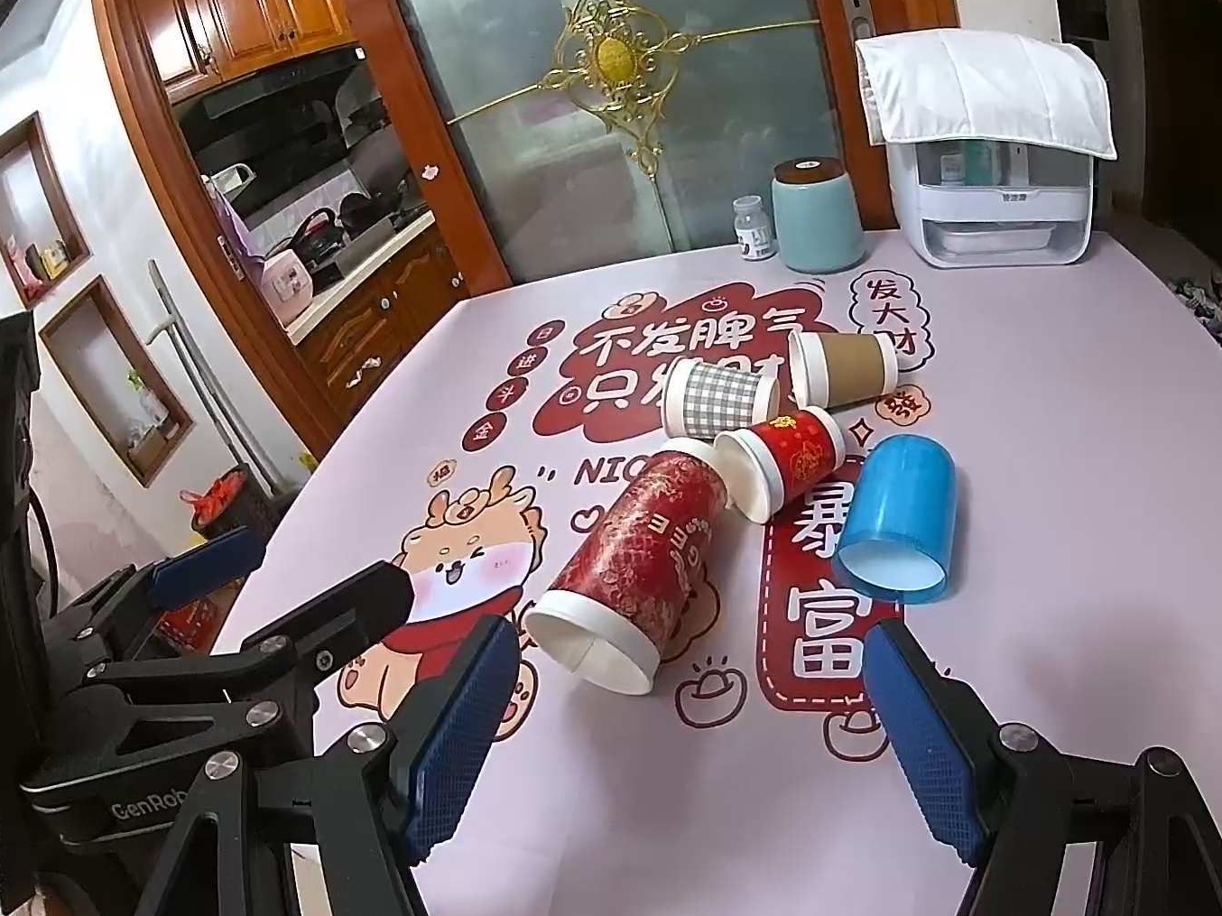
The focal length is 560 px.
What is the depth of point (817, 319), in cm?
59.7
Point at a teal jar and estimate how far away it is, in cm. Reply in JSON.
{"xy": [813, 202], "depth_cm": 60.3}
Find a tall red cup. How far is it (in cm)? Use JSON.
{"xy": [613, 606], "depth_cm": 30.3}
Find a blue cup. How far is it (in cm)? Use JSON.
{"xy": [893, 549], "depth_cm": 32.6}
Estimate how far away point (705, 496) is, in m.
0.38
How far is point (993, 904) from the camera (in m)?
0.04
